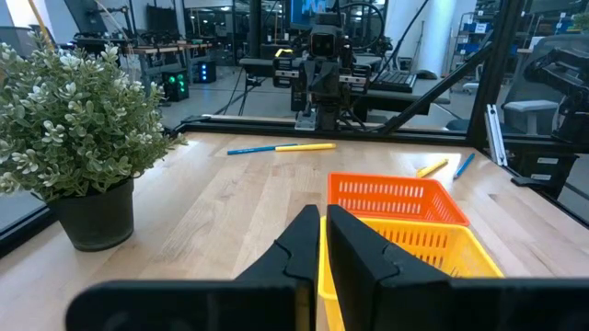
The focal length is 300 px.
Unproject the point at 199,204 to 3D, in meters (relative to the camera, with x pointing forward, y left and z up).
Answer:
(0.444, 0.146, -0.055)

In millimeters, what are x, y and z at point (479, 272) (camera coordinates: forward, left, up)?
(271, -168, -96)

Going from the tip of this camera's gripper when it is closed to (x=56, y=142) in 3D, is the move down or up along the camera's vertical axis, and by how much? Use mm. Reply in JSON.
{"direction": "up", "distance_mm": 40}

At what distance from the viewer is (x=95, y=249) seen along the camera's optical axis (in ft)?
1.119

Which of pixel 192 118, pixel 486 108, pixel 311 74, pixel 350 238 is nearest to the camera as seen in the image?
pixel 350 238

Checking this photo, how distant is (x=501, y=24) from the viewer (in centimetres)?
62.3

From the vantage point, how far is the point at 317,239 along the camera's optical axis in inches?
3.07

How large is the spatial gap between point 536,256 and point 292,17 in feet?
3.343

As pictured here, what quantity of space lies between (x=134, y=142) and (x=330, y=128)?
53.6 cm

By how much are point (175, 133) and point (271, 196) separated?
1.213 feet

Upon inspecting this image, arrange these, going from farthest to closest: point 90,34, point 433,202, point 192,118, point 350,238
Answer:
point 90,34
point 192,118
point 433,202
point 350,238

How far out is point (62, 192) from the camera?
283 millimetres

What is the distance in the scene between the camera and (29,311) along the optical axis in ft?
0.871

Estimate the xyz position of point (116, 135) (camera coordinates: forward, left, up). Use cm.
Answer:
(27.5, 16.8, 3.0)

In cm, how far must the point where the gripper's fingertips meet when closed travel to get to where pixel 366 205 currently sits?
33.5

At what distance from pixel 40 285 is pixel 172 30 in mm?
5078

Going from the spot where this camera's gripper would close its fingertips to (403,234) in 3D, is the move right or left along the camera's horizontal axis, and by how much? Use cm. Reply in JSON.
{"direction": "right", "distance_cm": 10.3}

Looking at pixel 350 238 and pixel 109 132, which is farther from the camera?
pixel 109 132

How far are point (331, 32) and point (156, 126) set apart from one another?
0.366 m

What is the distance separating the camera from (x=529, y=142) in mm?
717

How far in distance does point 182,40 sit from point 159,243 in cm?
494.2

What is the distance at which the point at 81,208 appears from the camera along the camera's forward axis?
299 mm

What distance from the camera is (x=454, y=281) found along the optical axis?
0.117 feet

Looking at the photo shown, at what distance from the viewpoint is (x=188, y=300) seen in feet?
0.115

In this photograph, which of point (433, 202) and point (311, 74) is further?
point (311, 74)

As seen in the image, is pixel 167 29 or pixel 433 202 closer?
pixel 433 202

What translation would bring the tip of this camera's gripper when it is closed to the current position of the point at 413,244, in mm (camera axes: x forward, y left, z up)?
(208, -115, -62)
